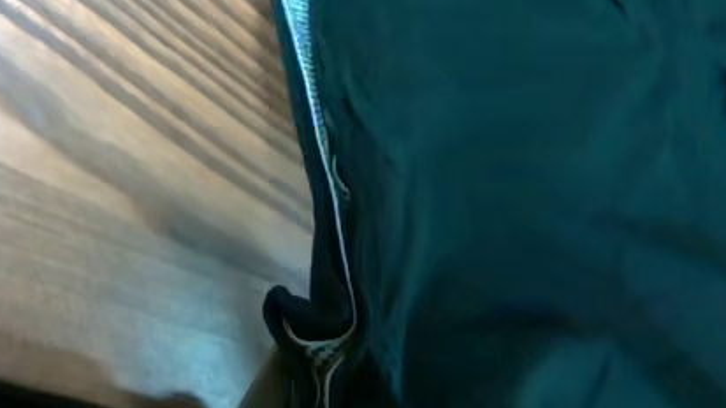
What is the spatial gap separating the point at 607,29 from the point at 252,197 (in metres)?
0.183

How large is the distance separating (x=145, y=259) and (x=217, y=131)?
6.1 cm

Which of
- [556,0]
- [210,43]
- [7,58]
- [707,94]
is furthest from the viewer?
[707,94]

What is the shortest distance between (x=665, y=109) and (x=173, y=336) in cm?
27.6

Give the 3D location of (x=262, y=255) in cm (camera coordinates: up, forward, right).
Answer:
(-2.3, 25.6, -4.5)

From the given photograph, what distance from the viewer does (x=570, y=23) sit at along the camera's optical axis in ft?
0.857

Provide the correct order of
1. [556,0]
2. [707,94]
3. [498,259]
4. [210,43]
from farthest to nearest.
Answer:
[707,94] > [498,259] > [556,0] > [210,43]

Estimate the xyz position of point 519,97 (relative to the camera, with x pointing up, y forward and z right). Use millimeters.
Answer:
(49, 263, 71)

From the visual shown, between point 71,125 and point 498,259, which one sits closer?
point 71,125

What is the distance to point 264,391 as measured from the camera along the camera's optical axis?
74 millimetres

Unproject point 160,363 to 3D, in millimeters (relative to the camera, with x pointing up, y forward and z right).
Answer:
(-71, 256, -91)

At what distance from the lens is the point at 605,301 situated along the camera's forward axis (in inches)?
13.27

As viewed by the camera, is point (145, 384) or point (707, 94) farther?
point (707, 94)

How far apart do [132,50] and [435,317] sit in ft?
0.614

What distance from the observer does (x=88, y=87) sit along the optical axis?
0.633 feet

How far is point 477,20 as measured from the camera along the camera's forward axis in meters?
0.239

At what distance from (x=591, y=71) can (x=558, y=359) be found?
0.159m

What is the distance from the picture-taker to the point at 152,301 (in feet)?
0.791

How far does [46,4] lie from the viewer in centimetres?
17.6

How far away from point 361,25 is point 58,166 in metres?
0.124

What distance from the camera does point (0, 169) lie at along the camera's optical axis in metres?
0.192

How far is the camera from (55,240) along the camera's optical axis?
0.692 feet

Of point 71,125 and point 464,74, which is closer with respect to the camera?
point 71,125
